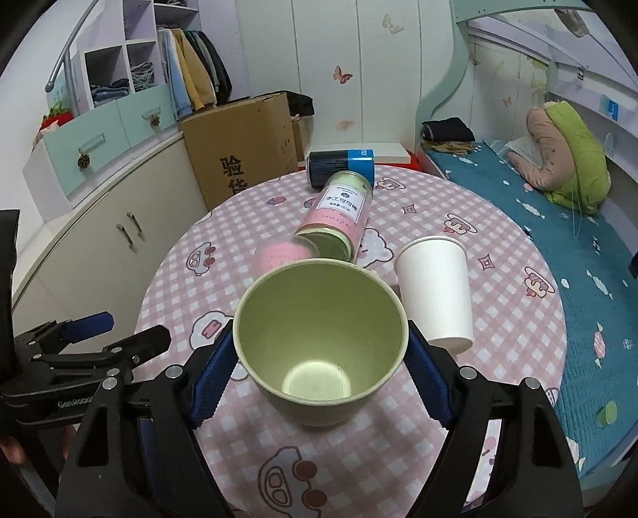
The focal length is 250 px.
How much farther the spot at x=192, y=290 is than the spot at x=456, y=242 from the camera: 84 millimeters.
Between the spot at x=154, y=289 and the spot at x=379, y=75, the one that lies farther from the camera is the spot at x=379, y=75.
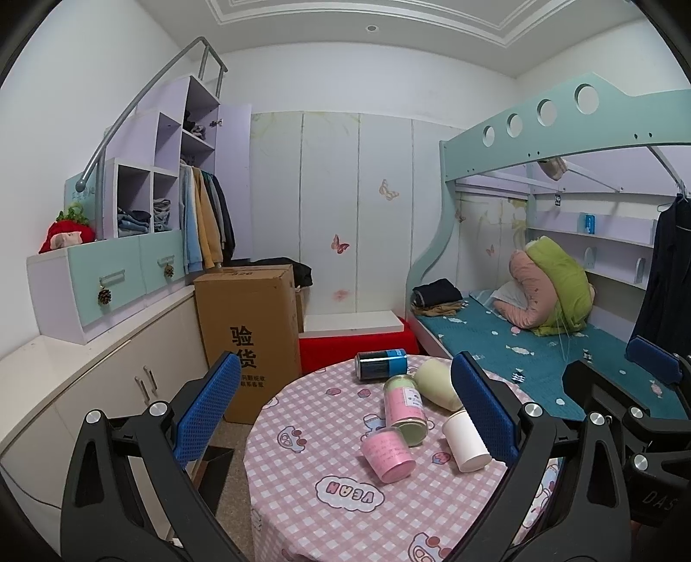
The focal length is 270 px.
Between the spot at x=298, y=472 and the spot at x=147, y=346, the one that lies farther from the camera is the spot at x=147, y=346.
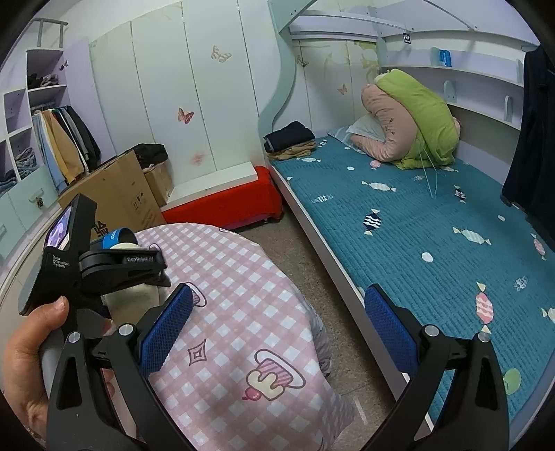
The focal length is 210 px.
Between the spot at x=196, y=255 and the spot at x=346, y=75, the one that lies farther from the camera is the spot at x=346, y=75.
